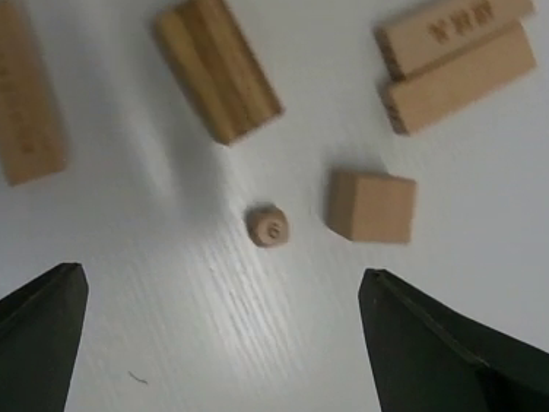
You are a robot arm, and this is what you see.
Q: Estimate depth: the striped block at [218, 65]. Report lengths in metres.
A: From the viewpoint of this photo, the striped block at [218, 65] is 0.236 m away.
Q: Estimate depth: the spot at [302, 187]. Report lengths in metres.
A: From the viewpoint of this photo, the spot at [302, 187] is 0.283 m away.
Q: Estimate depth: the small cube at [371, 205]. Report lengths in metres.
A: From the viewpoint of this photo, the small cube at [371, 205] is 0.263 m away.
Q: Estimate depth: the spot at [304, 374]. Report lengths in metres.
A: From the viewpoint of this photo, the spot at [304, 374] is 0.298 m away.
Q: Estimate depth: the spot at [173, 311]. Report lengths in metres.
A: From the viewpoint of this photo, the spot at [173, 311] is 0.275 m away.
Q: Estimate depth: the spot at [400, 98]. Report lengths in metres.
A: From the viewpoint of this photo, the spot at [400, 98] is 0.275 m away.
